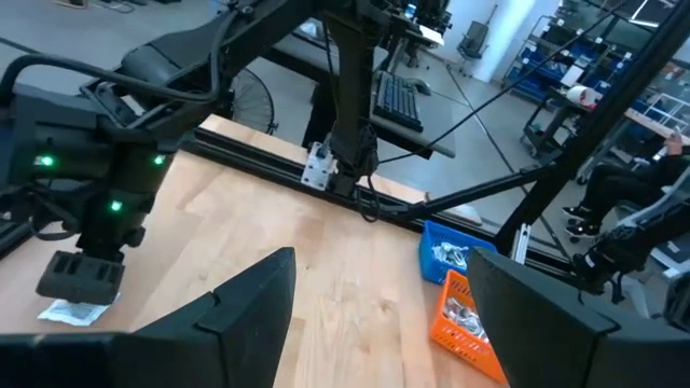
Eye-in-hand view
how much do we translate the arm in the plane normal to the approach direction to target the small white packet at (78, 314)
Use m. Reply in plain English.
That's 0.292 metres to the left and 0.182 metres down.
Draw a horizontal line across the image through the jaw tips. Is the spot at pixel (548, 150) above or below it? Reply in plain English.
The spot at pixel (548, 150) appears above the jaw tips in the image.
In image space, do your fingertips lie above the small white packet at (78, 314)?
Yes.
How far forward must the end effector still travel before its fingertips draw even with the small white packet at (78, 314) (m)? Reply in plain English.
0.200 metres along the approach axis.
